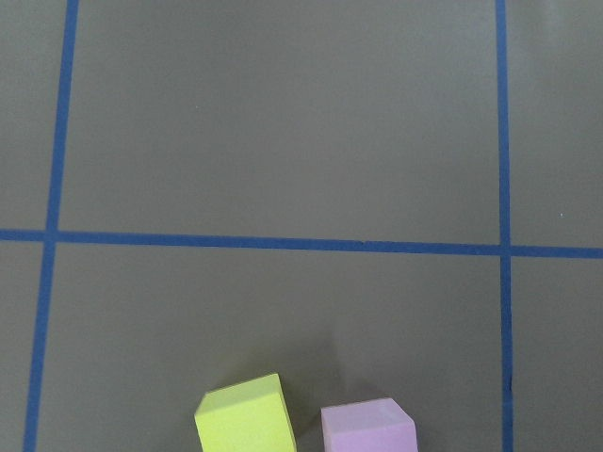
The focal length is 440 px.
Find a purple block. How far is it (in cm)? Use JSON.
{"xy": [373, 426], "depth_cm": 32.6}
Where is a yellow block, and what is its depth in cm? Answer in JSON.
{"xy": [243, 416], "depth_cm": 31.3}
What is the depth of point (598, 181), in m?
0.417
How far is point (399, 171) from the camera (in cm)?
40.1
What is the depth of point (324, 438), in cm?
34.5
